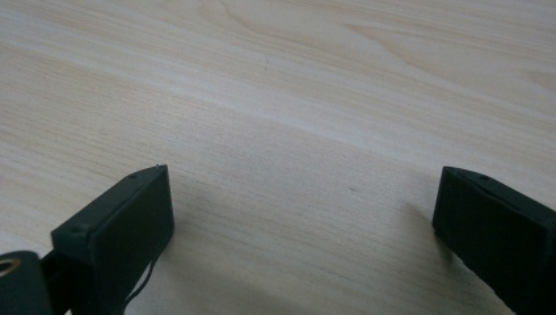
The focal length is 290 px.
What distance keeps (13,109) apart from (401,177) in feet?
0.529

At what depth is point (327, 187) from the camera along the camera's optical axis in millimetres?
105

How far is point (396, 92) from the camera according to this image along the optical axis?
127 millimetres

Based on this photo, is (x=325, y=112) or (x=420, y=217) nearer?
(x=420, y=217)

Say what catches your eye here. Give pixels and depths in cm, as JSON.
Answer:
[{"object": "counter", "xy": [282, 99], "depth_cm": 12.4}]

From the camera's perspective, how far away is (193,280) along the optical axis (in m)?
0.090

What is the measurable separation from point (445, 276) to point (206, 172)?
0.291ft

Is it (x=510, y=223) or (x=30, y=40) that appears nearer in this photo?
(x=510, y=223)

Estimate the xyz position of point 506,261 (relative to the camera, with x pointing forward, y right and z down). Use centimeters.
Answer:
(6.3, 5.1, 2.3)

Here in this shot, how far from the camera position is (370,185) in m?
0.106

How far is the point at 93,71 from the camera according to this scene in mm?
130

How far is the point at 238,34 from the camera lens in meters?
0.143

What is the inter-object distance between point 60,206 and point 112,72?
0.064 m

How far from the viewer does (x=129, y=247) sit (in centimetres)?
6.4

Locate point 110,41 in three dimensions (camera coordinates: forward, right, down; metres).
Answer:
(0.139, -0.082, -0.057)

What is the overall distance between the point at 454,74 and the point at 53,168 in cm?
17.5

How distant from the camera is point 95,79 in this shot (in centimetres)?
12.8

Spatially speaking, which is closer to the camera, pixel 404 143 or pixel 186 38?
pixel 404 143
